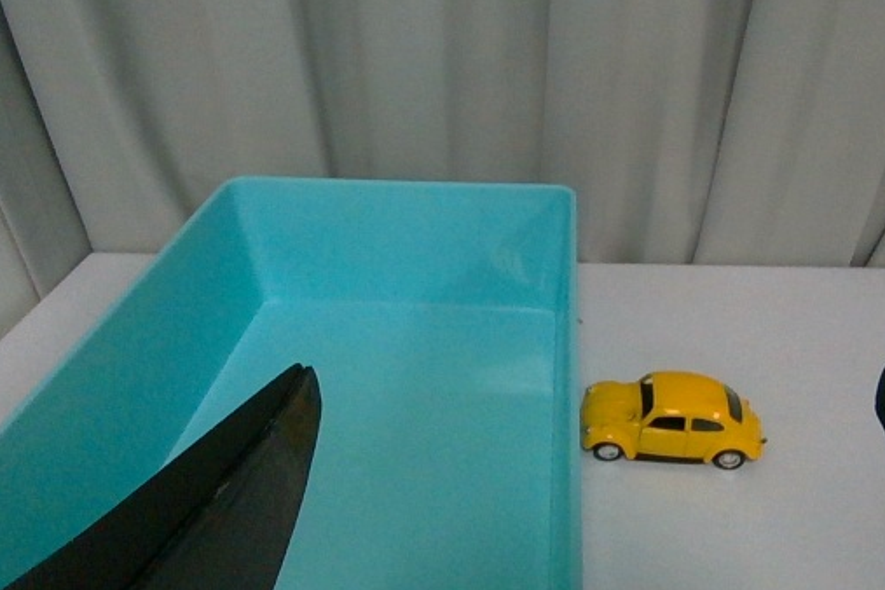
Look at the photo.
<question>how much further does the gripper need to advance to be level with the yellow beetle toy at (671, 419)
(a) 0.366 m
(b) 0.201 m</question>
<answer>b</answer>
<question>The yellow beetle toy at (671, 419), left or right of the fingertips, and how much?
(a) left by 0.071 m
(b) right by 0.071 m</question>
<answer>b</answer>
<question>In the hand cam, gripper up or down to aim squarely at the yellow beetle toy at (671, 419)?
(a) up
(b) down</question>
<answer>b</answer>
